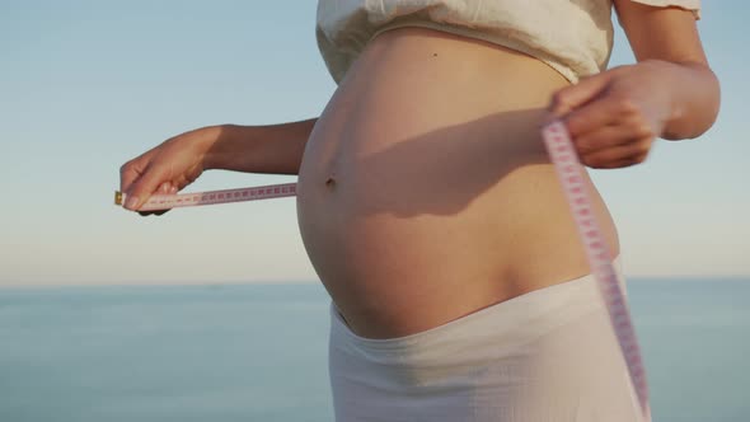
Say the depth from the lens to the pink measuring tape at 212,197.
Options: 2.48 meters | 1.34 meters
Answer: 1.34 meters
